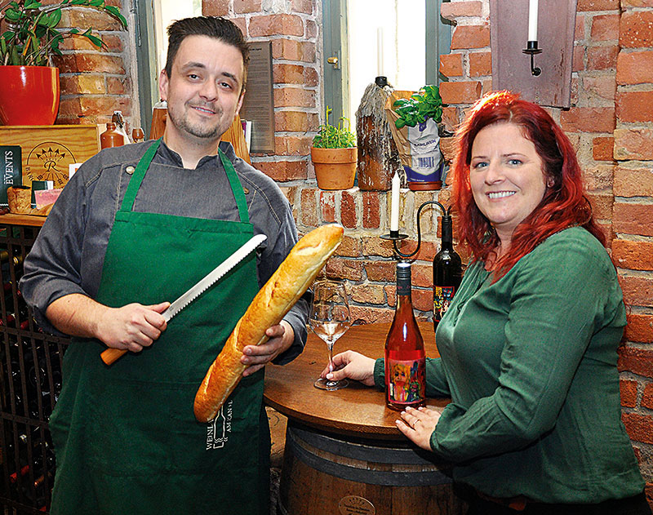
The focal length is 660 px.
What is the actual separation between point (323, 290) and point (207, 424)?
45 centimetres

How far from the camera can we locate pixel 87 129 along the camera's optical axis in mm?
2656

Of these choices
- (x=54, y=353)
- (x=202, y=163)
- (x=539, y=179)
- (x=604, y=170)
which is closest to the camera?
(x=539, y=179)

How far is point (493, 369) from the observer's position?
4.53 feet

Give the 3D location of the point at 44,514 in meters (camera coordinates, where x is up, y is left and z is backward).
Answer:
(-0.94, 1.04, -2.44)

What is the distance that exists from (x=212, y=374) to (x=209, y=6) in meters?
1.81

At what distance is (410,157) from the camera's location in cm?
247

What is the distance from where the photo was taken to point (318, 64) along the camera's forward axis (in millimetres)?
2873

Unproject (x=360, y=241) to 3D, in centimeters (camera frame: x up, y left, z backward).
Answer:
(6, -13, -263)

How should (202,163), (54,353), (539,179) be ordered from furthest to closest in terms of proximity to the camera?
(54,353), (202,163), (539,179)

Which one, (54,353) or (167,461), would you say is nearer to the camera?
(167,461)

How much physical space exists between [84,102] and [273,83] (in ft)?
3.27

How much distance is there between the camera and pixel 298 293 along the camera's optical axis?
4.69ft

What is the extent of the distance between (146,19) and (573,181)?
256 cm

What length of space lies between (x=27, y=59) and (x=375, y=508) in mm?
2325

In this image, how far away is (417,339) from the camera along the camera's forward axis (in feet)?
5.32

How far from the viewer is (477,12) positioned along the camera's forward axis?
2236mm

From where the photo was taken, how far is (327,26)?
9.32 feet

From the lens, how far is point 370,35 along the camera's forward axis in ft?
9.21

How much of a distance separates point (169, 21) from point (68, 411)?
2219mm

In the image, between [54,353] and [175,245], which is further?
[54,353]

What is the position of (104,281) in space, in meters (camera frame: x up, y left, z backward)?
(-0.06, 0.54, -1.62)

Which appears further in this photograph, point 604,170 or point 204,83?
point 604,170
